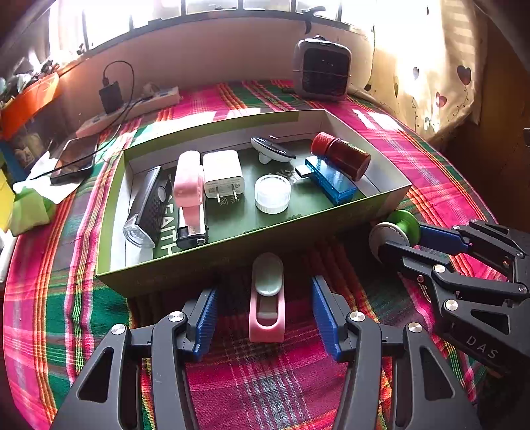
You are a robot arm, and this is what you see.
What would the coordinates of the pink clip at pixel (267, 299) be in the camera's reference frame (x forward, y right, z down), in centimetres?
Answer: [10.3, 0.2, 4.0]
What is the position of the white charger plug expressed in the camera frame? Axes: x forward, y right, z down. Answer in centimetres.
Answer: [15.8, -3.3, -4.1]
